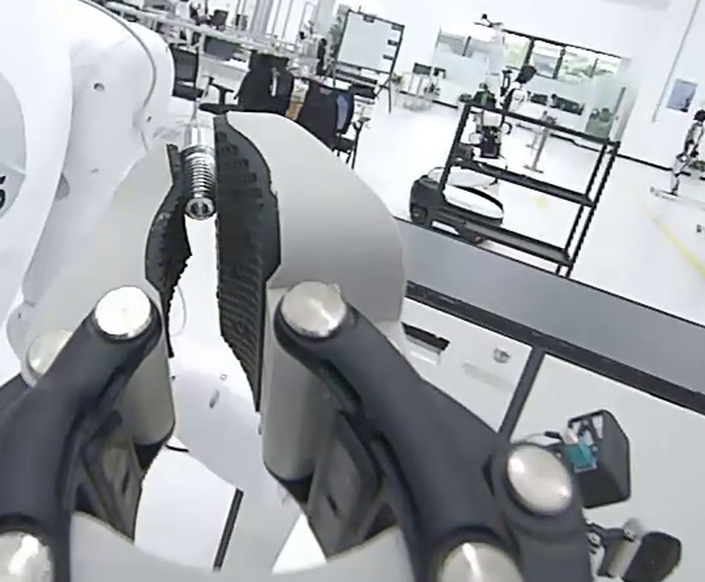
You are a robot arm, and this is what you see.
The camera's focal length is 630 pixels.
Of point (157, 385) and point (559, 64), the more distant from the viewpoint is point (559, 64).
From where the picture was taken, point (436, 253) is about one thousand ninety-six millimetres away.
Measured from the camera, point (119, 161) is four hundred seven millimetres away.
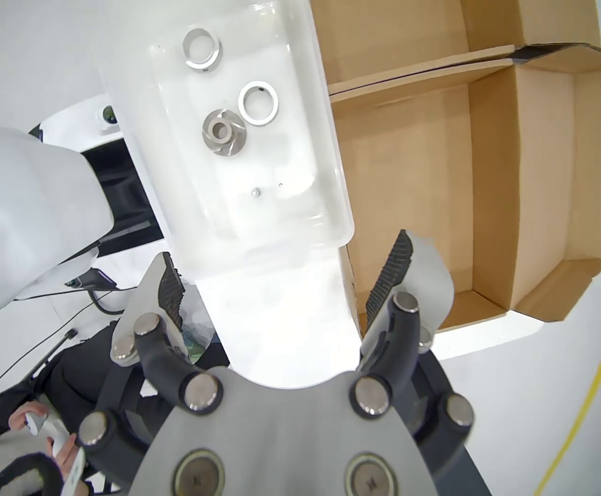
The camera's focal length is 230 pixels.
Of point (112, 288) and point (263, 163), the more distant from the viewpoint is point (112, 288).
From where the picture was taken, point (420, 231) is about three hundred twenty-eight millimetres away.
Measured from the camera, point (204, 319) is one thousand one hundred fifty-eight millimetres away.
